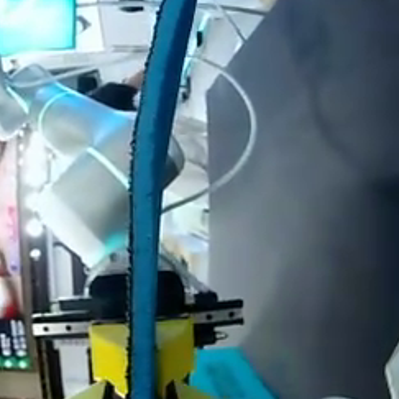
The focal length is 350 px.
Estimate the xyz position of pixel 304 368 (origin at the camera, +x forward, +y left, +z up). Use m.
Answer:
(0.419, -0.151, -0.222)

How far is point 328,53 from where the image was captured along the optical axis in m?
0.38

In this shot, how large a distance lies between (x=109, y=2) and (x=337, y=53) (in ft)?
4.02

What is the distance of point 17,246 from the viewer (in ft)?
18.85

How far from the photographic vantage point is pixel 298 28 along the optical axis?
0.45 m

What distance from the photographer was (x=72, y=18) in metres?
1.15

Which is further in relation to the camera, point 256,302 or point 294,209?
point 256,302

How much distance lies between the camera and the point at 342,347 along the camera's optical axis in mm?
345

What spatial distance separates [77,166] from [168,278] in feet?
0.68

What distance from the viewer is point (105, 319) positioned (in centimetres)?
20.0

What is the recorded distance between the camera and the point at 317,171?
429 mm

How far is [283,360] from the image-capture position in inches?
19.18

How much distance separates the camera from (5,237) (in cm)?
568.7

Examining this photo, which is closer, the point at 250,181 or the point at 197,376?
the point at 197,376

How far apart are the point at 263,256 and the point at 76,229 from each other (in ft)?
1.14

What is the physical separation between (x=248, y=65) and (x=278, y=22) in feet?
0.51

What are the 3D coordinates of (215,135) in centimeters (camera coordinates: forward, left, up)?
(91.2, -4.6, 17.0)

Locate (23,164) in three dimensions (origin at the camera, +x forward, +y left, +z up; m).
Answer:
(5.760, 3.161, 0.711)

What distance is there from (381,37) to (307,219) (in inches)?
10.07

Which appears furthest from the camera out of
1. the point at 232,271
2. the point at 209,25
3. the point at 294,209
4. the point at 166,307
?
the point at 209,25

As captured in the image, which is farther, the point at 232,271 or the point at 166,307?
the point at 232,271

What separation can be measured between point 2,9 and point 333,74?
4.233 ft

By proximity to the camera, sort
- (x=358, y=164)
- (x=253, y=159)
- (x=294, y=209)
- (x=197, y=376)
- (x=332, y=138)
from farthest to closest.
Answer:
(x=253, y=159) > (x=197, y=376) > (x=294, y=209) > (x=332, y=138) > (x=358, y=164)
